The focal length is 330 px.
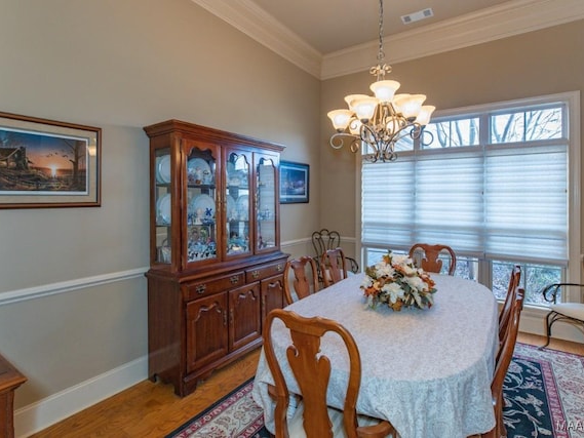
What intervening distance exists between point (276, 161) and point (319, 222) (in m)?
1.71

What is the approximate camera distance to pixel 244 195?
3.20 meters

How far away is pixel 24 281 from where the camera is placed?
2.09 m

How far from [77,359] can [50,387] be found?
0.67 feet

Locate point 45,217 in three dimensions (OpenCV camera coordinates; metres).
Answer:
(-1.59, -0.01, 2.17)

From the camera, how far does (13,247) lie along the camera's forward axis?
6.71ft

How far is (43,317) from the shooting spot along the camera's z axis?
85.9 inches

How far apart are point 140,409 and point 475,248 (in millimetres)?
3687

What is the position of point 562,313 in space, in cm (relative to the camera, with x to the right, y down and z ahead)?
(251, 87, 308)

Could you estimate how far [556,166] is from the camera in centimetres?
346

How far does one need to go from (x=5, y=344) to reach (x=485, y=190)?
14.6ft

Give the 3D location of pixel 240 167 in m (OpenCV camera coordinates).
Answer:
(-0.48, -0.48, 3.14)

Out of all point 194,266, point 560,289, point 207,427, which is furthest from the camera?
point 560,289

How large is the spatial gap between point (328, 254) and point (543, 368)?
2074 millimetres

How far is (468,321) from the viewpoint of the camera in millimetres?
1887

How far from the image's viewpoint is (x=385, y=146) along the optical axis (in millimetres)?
2522

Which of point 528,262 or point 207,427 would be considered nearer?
point 207,427

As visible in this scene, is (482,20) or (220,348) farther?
(482,20)

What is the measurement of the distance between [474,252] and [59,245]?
4.03 metres

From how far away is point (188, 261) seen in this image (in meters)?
2.63

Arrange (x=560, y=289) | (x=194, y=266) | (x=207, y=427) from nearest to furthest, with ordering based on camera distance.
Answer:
(x=207, y=427), (x=194, y=266), (x=560, y=289)

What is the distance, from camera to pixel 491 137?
12.4ft
